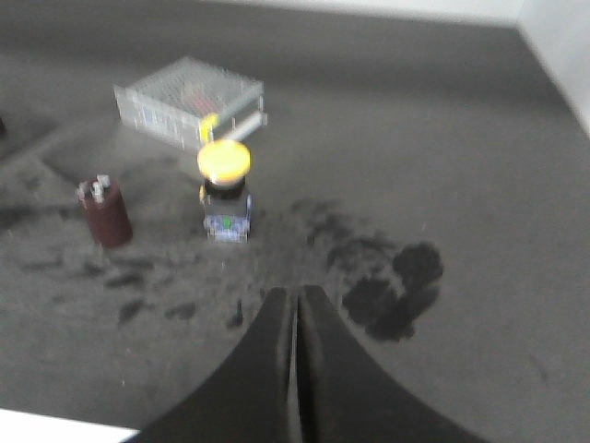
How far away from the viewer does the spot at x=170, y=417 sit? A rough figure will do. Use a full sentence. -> The spot at x=170, y=417 appears at a camera distance of 6 cm.
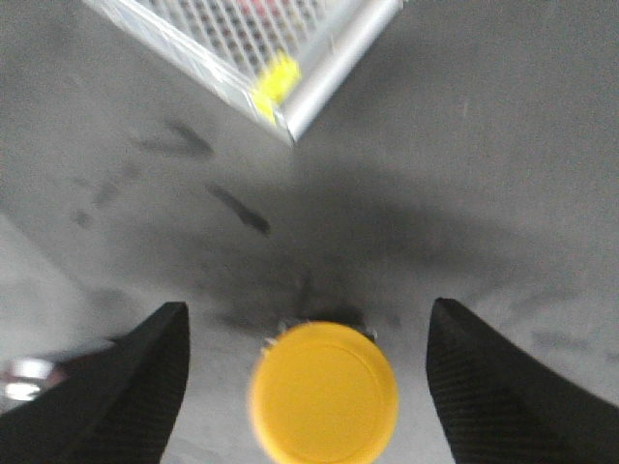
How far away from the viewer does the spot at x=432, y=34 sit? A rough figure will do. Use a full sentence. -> The spot at x=432, y=34 appears at a camera distance of 22 cm.
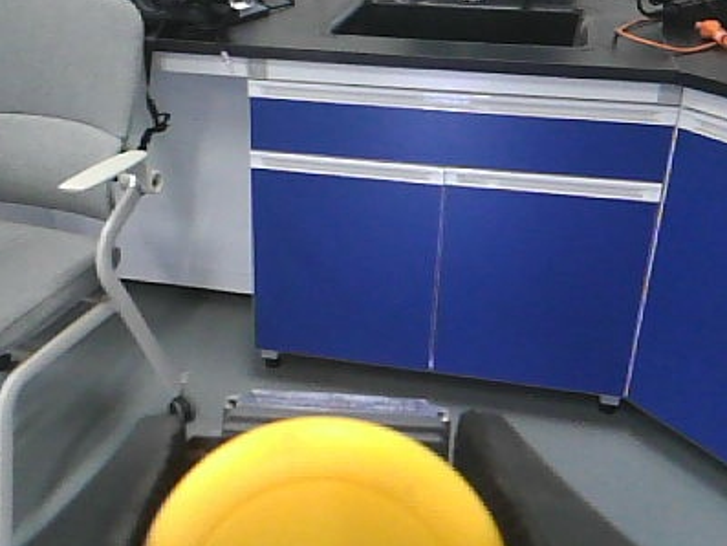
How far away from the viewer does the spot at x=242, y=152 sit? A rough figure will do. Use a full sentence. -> The spot at x=242, y=152 appears at a camera distance of 209 cm.
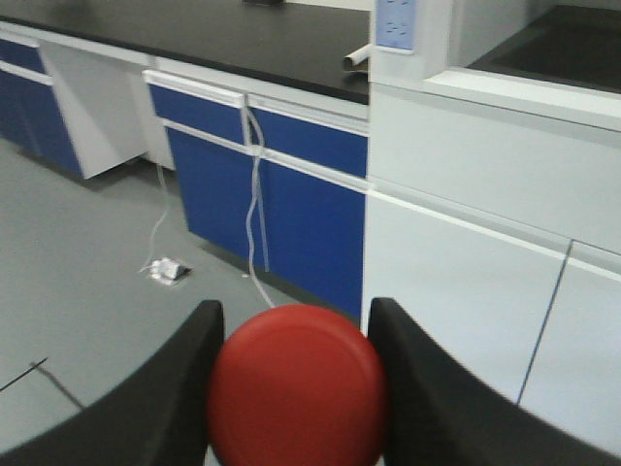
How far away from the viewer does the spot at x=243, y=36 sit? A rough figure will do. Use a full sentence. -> The spot at x=243, y=36 appears at a camera distance of 139 cm.
